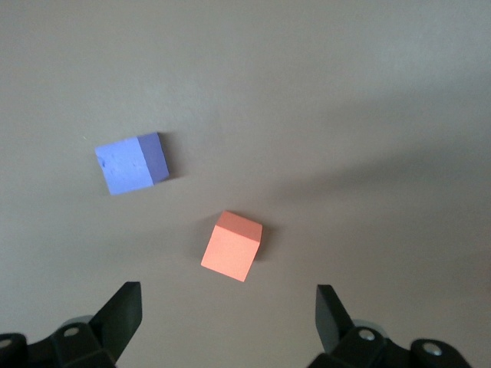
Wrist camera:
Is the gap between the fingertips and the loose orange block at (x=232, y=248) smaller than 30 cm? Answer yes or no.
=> yes
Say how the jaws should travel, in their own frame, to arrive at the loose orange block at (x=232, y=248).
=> 1.0 cm left, 3.1 cm down, 20.2 cm forward
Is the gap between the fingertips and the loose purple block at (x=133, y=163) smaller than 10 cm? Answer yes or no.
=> no
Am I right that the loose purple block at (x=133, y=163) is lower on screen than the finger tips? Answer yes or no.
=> no
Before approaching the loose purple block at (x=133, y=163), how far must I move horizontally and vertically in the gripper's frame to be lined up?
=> 12.8 cm left, 7.3 cm up
